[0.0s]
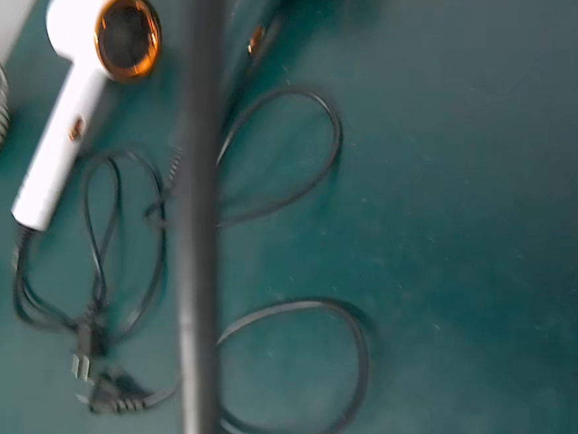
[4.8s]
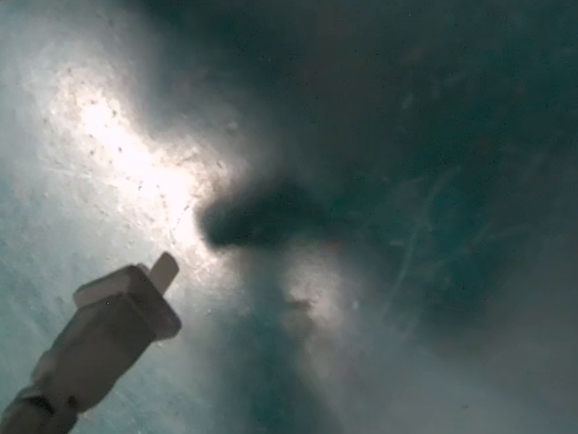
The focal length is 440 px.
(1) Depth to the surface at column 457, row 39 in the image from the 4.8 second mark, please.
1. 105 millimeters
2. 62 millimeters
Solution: 1. 105 millimeters
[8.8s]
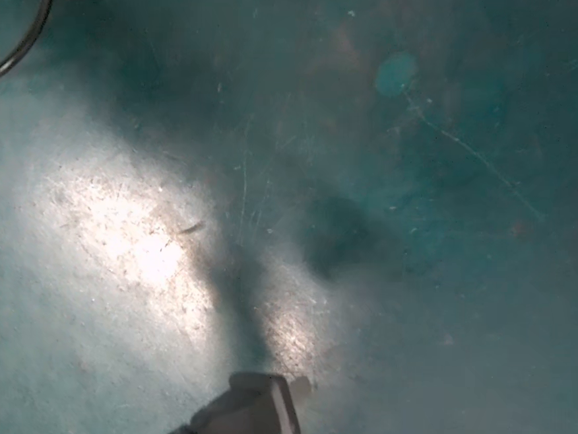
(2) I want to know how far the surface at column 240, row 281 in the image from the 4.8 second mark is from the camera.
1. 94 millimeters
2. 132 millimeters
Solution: 2. 132 millimeters
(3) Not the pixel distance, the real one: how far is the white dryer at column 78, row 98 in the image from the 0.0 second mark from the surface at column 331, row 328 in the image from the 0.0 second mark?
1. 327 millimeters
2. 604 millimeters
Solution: 1. 327 millimeters
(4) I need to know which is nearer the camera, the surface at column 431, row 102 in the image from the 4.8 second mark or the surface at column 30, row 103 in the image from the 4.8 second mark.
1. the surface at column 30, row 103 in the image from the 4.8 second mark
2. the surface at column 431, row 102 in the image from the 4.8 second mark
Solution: 2. the surface at column 431, row 102 in the image from the 4.8 second mark
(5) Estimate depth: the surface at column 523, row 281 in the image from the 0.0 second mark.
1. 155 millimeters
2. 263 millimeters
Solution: 2. 263 millimeters
